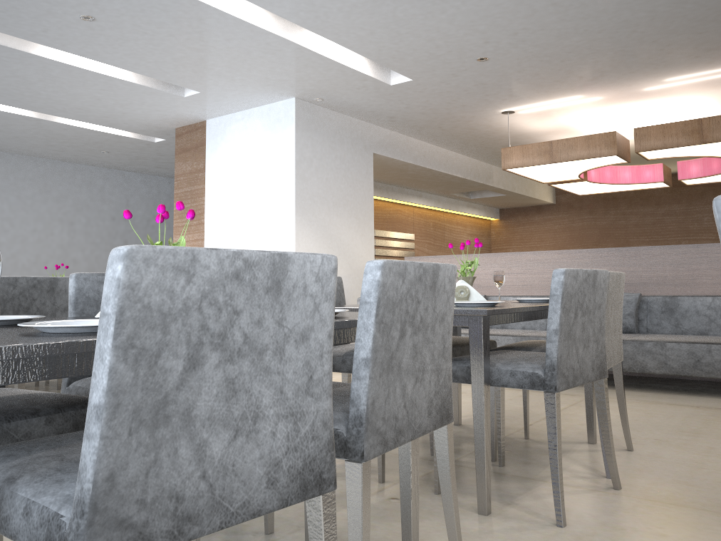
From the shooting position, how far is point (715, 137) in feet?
17.2

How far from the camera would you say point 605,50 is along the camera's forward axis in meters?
4.72

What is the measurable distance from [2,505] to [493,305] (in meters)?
1.73

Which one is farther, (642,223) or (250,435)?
(642,223)

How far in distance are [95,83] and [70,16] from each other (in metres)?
1.43

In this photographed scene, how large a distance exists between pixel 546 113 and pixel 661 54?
5.65 feet

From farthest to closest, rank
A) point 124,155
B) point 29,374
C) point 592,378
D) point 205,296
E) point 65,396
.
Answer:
point 124,155 → point 592,378 → point 65,396 → point 29,374 → point 205,296

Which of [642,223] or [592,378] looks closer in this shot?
[592,378]

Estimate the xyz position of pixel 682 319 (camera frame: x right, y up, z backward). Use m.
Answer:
(2.34, -0.35, -4.63)

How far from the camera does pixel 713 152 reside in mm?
5693

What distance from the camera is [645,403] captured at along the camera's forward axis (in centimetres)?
386

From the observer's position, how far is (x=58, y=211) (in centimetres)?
864

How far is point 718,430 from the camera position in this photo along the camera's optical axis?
3118 millimetres

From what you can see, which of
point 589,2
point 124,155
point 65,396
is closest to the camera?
point 65,396

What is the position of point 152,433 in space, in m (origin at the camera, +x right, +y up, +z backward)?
(-0.26, -0.20, -0.80)

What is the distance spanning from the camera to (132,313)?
76 cm

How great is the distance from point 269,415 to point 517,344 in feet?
6.31

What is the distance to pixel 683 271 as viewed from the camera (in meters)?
4.79

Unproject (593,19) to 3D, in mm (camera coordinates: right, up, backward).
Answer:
(1580, 1700, -4158)

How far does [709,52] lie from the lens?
4.79 meters

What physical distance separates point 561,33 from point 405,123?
263 cm

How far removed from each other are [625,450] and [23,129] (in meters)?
6.83

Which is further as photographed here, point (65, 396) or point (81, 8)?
point (81, 8)
